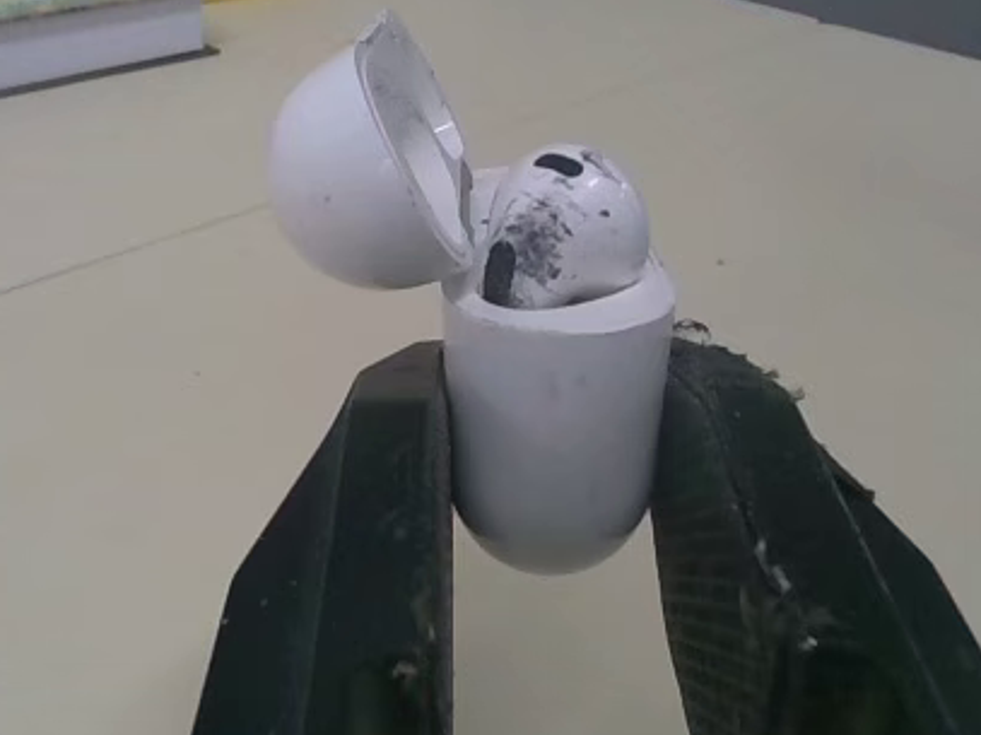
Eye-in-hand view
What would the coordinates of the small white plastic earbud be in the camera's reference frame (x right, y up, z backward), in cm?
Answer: 0.8, 0.4, -7.7
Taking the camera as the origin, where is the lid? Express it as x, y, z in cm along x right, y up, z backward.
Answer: -0.9, 1.1, -7.4
